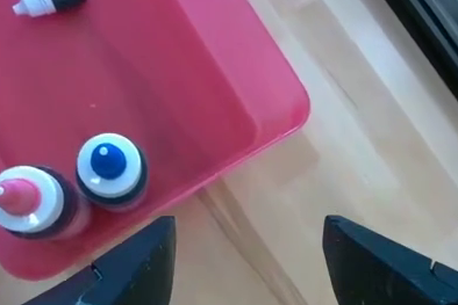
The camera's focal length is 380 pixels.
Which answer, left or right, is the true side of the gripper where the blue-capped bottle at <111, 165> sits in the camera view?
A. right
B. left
B.
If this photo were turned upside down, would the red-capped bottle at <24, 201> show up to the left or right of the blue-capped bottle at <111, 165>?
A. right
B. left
A.
